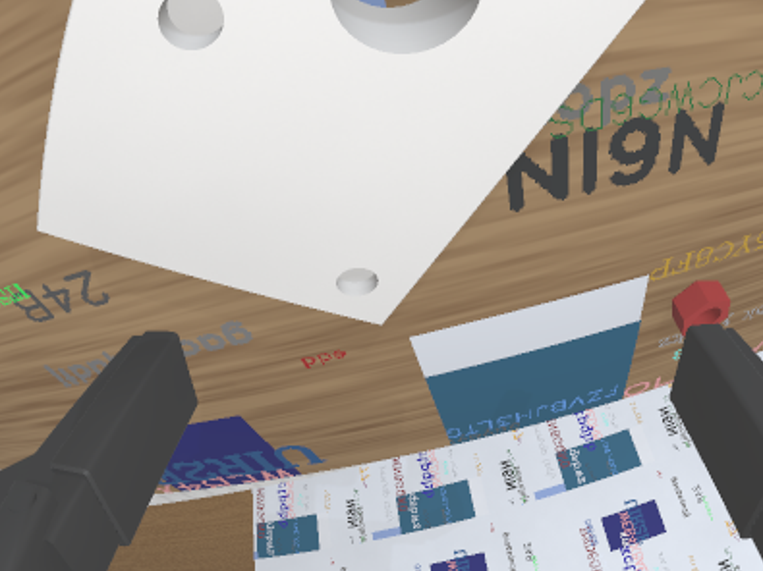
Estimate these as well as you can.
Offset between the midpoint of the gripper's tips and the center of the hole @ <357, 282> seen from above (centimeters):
1.3
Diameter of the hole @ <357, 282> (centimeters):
0.9
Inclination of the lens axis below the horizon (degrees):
41
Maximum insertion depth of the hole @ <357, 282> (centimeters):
0.4
